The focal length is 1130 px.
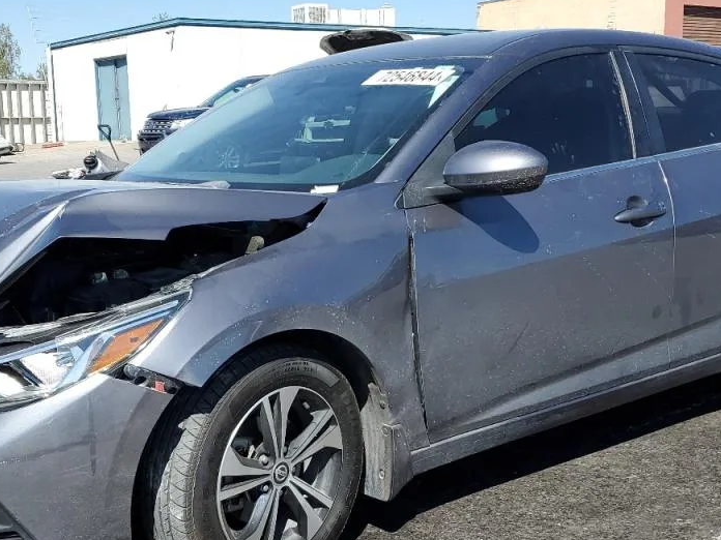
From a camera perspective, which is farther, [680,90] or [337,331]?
[680,90]

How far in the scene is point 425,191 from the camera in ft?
11.9

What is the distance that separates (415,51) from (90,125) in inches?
1405

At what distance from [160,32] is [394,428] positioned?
107ft

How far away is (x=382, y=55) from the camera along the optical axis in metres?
4.51

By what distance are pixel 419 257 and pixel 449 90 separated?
0.69 m

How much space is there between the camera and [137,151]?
27.9 metres

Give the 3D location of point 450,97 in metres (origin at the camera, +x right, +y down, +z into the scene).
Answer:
(0.30, -0.58, 3.89)

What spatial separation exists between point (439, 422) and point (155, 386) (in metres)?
1.09

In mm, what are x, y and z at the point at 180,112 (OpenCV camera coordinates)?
(-3273, -2865, 20662)

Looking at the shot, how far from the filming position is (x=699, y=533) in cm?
382

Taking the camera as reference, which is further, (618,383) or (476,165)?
(618,383)

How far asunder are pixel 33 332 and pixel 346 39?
3196 millimetres

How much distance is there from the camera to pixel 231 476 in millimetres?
3160

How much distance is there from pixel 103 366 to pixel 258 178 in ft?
4.05

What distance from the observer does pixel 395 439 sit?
11.6 ft

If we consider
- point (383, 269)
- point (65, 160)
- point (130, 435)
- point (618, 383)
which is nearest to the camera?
point (130, 435)

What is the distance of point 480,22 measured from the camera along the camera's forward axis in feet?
173

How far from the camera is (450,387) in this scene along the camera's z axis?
3.67 meters

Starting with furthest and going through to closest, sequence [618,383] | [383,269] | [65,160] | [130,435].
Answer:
[65,160]
[618,383]
[383,269]
[130,435]

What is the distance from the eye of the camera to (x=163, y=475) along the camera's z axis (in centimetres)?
305

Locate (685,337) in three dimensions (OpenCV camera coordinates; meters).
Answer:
(1.27, 0.27, 4.49)

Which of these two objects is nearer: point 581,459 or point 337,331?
point 337,331
